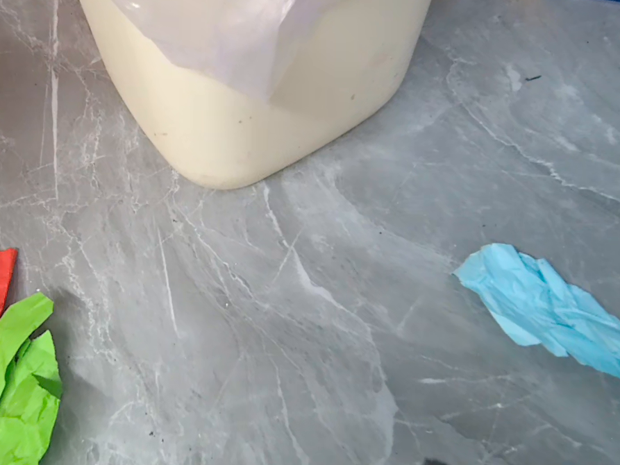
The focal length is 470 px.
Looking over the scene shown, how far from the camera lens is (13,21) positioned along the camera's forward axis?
384 millimetres

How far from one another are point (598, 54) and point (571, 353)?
8.57 inches

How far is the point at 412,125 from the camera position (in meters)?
0.333

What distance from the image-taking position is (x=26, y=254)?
0.265 meters

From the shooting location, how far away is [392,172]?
0.313 m

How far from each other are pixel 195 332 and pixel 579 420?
0.177 metres

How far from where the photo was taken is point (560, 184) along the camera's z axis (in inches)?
12.37

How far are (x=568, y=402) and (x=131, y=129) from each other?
0.948ft

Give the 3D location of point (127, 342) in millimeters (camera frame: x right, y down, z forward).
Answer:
(-100, 57, 242)

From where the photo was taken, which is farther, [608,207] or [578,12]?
[578,12]

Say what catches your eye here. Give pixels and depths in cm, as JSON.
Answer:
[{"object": "green scrap", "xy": [11, 416], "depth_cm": 20.1}]

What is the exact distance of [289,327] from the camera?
0.837 ft

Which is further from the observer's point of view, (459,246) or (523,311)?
(459,246)

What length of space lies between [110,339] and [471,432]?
0.591 feet

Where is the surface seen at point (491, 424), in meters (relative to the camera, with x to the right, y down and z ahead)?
(0.076, 0.080, 0.242)

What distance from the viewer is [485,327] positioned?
0.265 m

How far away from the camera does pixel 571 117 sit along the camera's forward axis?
34.2 cm

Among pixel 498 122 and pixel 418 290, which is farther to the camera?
pixel 498 122
